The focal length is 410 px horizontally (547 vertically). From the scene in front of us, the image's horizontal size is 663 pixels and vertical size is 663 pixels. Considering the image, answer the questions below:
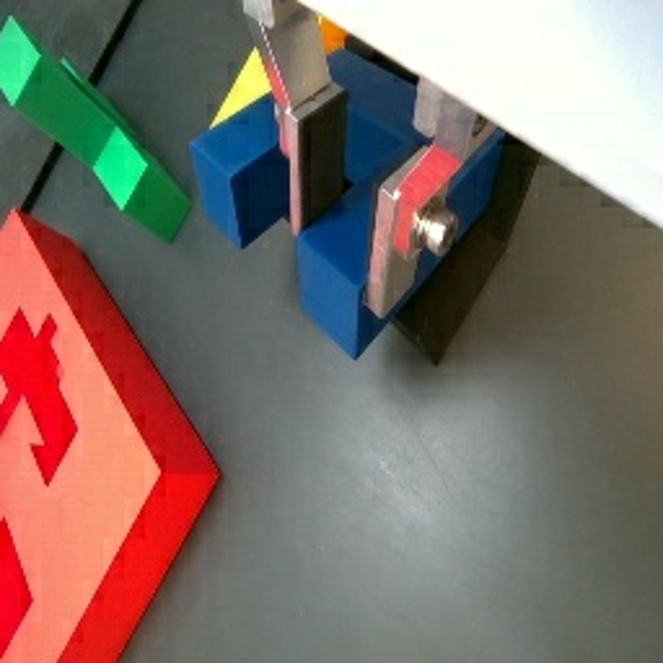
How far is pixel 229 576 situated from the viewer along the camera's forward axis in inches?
9.46

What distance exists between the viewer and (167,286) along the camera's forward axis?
30.6 centimetres

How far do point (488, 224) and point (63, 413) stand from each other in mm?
283

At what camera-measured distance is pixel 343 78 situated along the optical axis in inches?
9.06

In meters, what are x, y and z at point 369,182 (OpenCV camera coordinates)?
(0.021, -0.052, 0.186)

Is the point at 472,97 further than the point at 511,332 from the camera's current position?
No

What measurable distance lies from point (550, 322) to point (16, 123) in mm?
467

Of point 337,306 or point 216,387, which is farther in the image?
point 216,387

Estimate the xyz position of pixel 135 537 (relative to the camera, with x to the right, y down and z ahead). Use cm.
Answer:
(-10.0, 8.1, 21.5)

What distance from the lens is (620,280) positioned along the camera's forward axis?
187mm

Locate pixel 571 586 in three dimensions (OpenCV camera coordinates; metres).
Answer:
(0.107, 0.082, 0.173)

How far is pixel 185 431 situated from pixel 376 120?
181mm

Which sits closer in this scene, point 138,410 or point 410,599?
point 410,599

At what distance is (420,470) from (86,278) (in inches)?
10.83

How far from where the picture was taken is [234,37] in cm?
32.8

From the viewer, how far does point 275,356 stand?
25.6 cm

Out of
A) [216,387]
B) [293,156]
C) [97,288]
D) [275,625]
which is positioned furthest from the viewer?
[97,288]

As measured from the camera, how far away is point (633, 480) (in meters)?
0.172

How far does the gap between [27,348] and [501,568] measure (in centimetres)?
32.0

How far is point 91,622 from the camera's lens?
220 millimetres

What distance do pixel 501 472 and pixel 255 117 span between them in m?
0.181

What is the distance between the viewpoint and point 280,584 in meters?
0.227

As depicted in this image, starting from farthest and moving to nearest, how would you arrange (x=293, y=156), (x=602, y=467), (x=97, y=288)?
(x=97, y=288) → (x=602, y=467) → (x=293, y=156)
